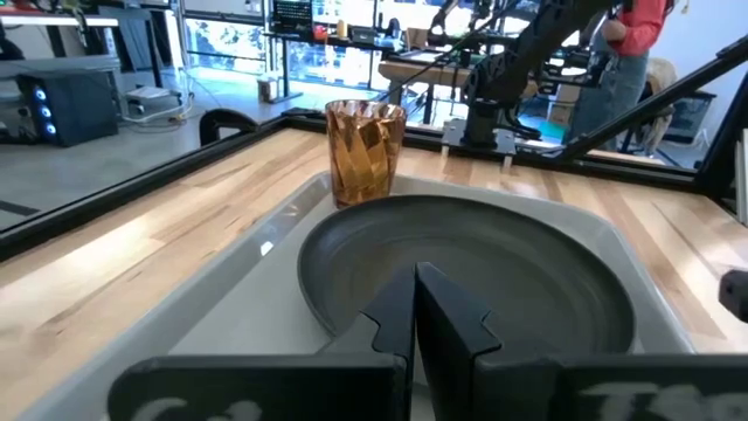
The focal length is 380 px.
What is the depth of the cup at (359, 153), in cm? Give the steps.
Actual span ≈ 7.9 cm
Endpoints: (330, 153), (399, 153)
Span in pixels = 399 - 330 = 69 px
Depth = focal length × actual span / span in pixels = 380 × 7.9 / 69 = 43.5 cm
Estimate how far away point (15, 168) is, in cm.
247.9
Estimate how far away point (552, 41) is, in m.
0.477
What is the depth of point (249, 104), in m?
4.025
